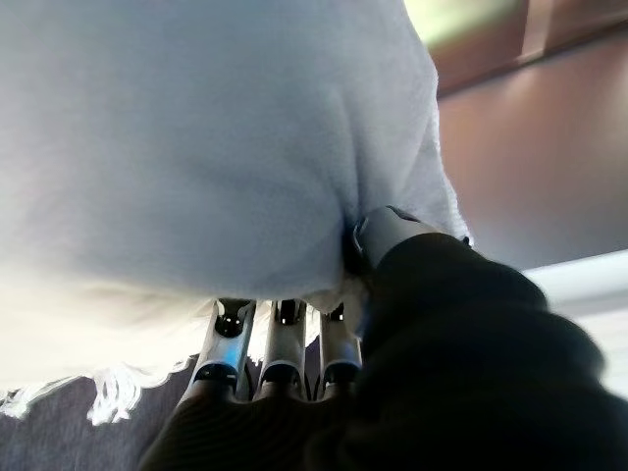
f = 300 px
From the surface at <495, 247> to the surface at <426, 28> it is 28.5 inches.
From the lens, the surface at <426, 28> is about 38.1 inches away.
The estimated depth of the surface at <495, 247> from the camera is 33.4 inches.
